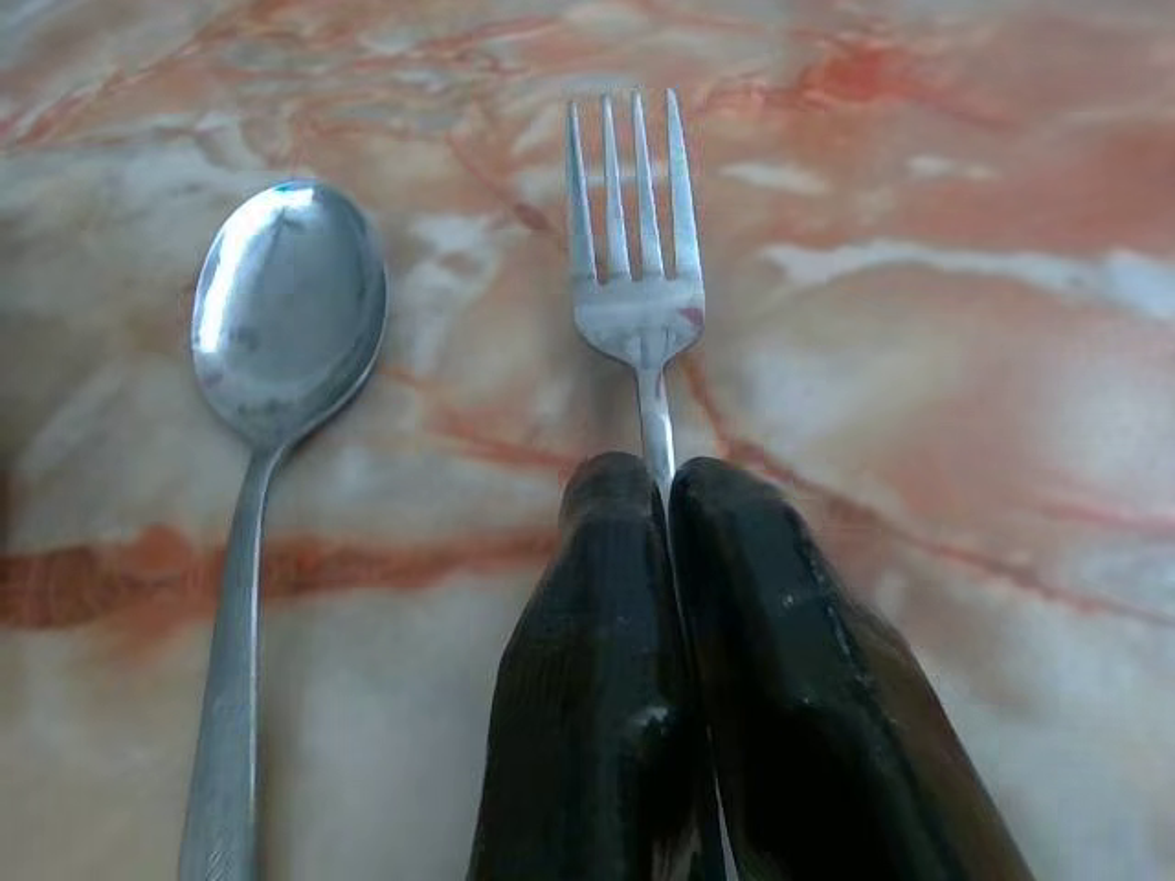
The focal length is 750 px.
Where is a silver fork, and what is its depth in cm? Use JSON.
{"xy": [643, 320], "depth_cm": 13.5}
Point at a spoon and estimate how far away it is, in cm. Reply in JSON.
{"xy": [290, 289], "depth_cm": 14.2}
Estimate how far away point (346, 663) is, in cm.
10.7
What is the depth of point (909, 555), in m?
0.106
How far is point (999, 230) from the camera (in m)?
0.141
